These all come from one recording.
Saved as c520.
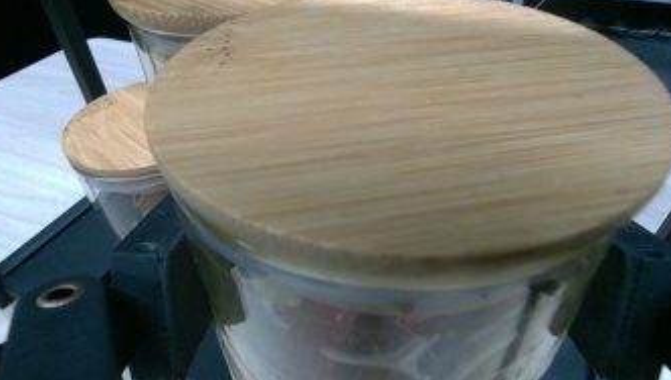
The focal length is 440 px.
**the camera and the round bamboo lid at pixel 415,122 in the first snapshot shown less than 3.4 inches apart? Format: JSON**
{"estimate": true}

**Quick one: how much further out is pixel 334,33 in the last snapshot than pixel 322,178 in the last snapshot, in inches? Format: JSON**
{"estimate_in": 1.0}

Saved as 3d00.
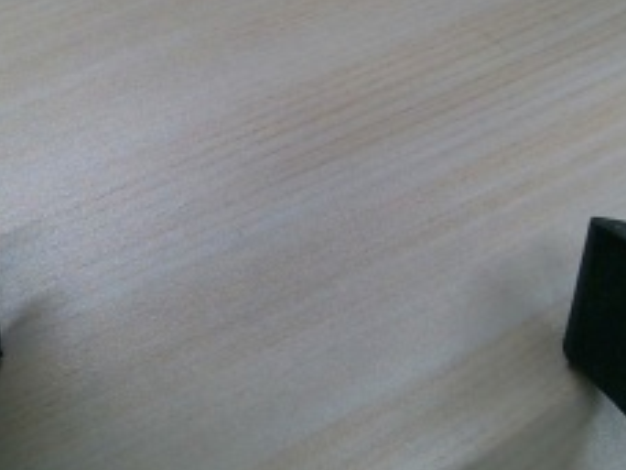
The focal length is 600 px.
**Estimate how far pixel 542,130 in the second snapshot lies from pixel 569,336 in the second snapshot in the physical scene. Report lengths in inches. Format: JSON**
{"estimate_in": 1.7}

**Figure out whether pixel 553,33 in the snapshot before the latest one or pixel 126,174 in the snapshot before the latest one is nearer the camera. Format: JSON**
{"estimate": "pixel 553,33 in the snapshot before the latest one"}

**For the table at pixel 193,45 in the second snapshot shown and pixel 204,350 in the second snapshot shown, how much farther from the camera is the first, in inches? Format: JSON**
{"estimate_in": 0.9}

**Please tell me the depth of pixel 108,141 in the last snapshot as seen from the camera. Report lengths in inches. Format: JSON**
{"estimate_in": 4.4}

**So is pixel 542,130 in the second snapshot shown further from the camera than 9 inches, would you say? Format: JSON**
{"estimate": false}

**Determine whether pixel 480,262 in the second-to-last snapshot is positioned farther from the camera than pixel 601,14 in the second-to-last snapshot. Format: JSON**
{"estimate": false}

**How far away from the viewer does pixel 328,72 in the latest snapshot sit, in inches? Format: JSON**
{"estimate_in": 4.9}

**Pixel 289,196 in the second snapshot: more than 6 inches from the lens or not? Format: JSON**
{"estimate": false}

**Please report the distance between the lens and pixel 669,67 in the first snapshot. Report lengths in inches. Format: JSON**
{"estimate_in": 64.9}

